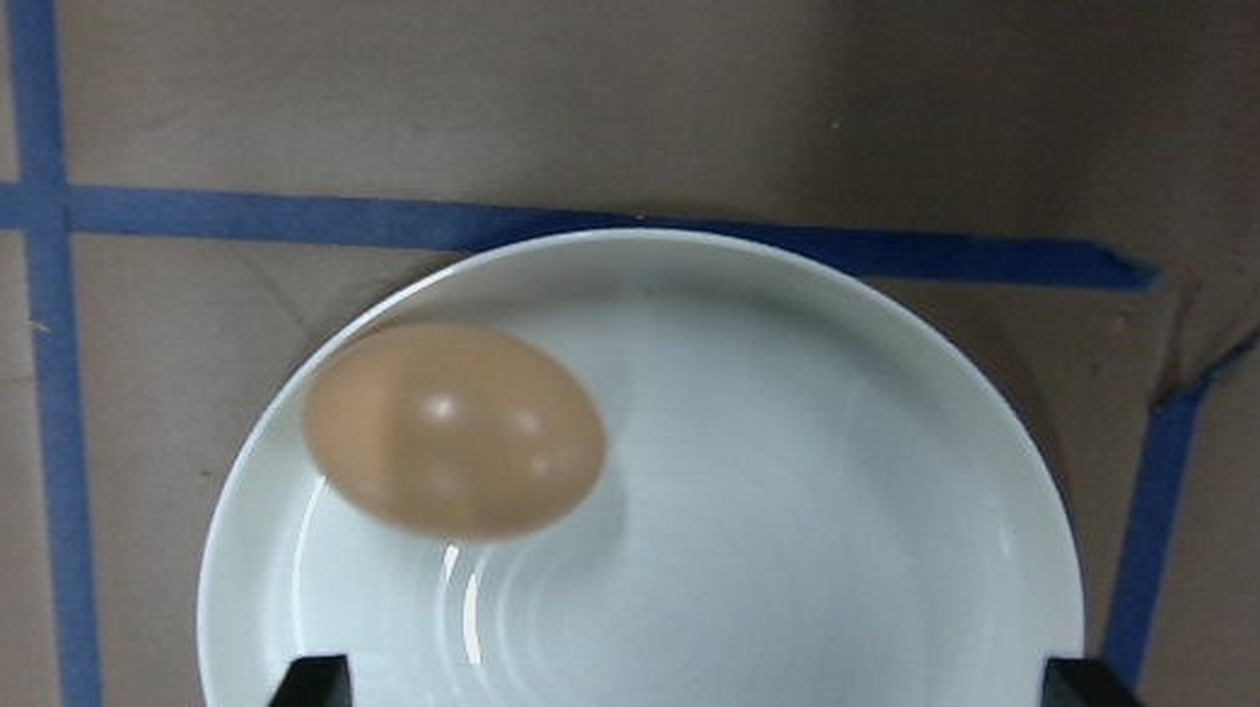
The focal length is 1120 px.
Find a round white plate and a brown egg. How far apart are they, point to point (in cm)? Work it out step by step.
Round white plate: pixel (792, 657), depth ≈ 24.4 cm
Brown egg: pixel (452, 428), depth ≈ 20.1 cm
Difference across the image ≈ 8.8 cm
Depth difference = 24.4 - 20.1 = 4.3 cm
Total distance = sqrt(difference across the image^2 + depth difference^2) = sqrt(8.8^2 + 4.3^2) = 9.8 cm
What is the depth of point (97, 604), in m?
0.25
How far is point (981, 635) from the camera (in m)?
0.24
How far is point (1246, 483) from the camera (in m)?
0.24
